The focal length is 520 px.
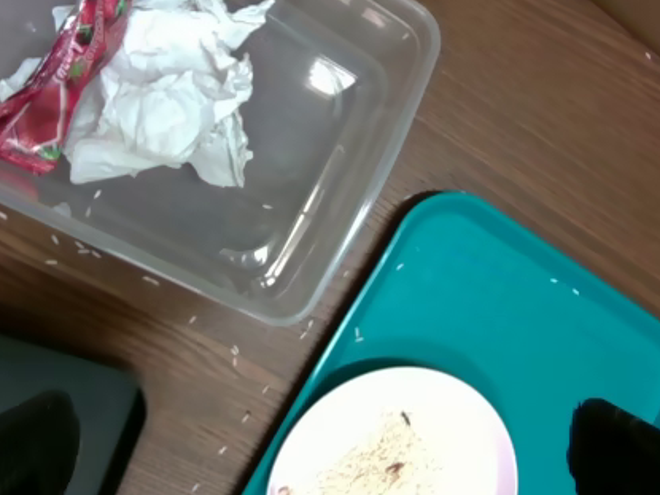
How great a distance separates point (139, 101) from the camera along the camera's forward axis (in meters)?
0.295

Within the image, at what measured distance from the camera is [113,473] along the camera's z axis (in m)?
0.340

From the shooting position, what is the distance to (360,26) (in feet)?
1.049

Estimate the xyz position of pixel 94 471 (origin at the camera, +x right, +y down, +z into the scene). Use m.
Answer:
(-0.154, 0.147, 0.338)

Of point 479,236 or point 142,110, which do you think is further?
point 479,236

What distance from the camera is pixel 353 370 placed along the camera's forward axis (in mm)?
377

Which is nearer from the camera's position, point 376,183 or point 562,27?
point 376,183

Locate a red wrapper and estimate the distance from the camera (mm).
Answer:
(54,75), 269 mm

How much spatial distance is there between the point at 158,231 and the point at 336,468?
207 millimetres

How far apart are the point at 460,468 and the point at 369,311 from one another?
0.139m

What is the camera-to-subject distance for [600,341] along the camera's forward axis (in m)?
0.425

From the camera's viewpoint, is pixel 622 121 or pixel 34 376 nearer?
pixel 34 376

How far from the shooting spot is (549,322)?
1.356ft

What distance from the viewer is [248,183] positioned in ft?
1.154

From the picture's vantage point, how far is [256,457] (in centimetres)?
36.6

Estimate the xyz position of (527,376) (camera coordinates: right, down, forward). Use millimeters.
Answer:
(156, 102, 411)

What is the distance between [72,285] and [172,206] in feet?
0.268

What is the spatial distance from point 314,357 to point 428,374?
0.084m
